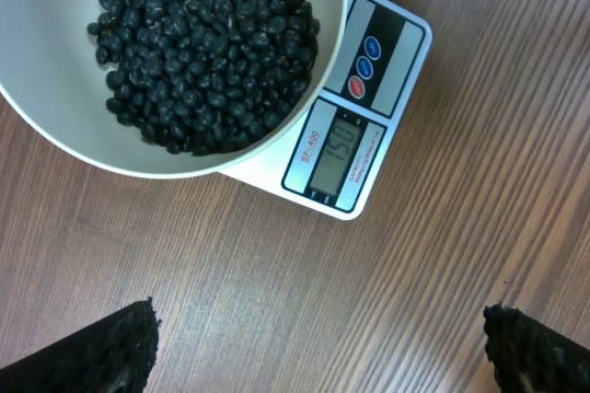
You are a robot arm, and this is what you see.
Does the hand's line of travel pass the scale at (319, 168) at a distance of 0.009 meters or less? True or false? False
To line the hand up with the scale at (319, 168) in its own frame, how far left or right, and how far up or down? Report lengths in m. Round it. Move the gripper 0.01 meters to the left and 0.02 meters down.
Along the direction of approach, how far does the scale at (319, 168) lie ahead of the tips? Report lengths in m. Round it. Still 0.16 meters.
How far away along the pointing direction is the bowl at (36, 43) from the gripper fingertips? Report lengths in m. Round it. Approximately 0.13 meters.
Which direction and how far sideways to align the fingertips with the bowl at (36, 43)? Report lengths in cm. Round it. From here, 15 centimeters to the left.
